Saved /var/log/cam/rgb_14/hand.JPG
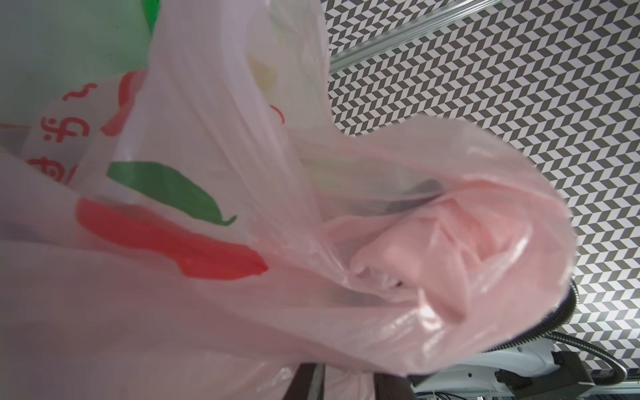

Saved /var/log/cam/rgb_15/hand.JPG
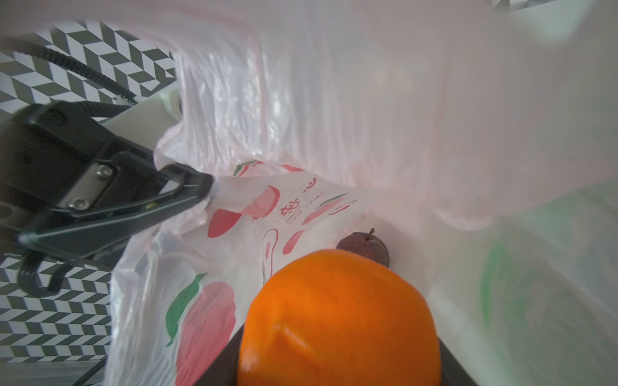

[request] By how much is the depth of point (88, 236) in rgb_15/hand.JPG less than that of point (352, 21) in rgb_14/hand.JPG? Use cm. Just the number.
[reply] 46.7
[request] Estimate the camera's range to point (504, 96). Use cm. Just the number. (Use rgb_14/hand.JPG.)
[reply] 59.7
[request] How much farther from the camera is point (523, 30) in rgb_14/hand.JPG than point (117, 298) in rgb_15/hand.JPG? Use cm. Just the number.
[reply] 48.0
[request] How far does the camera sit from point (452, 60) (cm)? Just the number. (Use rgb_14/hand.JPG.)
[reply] 62.4
